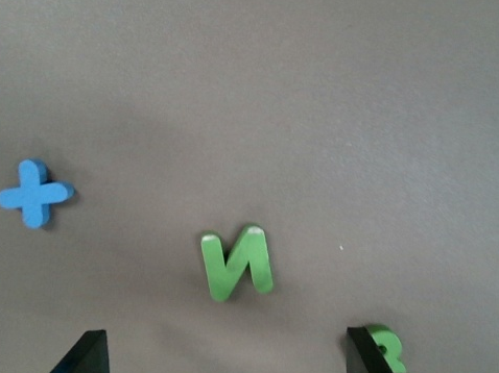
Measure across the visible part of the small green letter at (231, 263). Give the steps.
True span ≈ 3.0 cm
Edges: (206, 268), (268, 257)
Span in pixels = sqrt((268 - 206)^2 + (268 - 257)^2) = 63 px
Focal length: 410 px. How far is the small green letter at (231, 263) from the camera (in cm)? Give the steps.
Distance from the camera = focal length * true span / span in pixels = 410 * 3.0 / 63 = 19.5 cm
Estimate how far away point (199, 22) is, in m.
0.183
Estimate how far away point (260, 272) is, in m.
0.190
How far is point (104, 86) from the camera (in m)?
0.183
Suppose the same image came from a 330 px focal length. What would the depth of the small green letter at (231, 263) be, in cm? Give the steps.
Distance from the camera = focal length * true span / span in pixels = 330 * 3.0 / 63 = 15.7 cm
